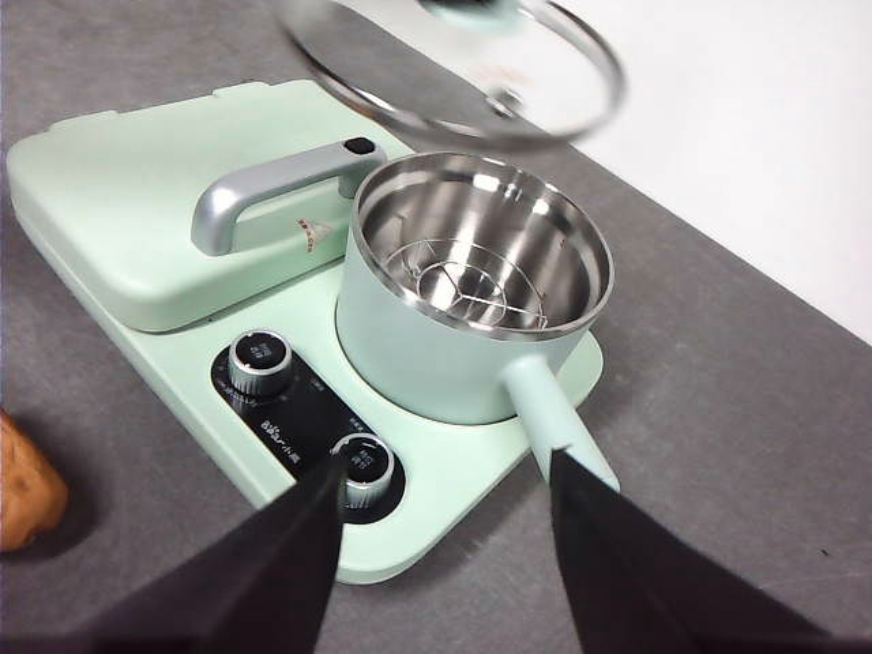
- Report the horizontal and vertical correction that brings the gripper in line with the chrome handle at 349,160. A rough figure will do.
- left 0.06m / up 0.03m
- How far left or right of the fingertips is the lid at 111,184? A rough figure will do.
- left 0.20m
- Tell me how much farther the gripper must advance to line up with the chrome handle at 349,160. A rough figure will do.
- approximately 0.30m
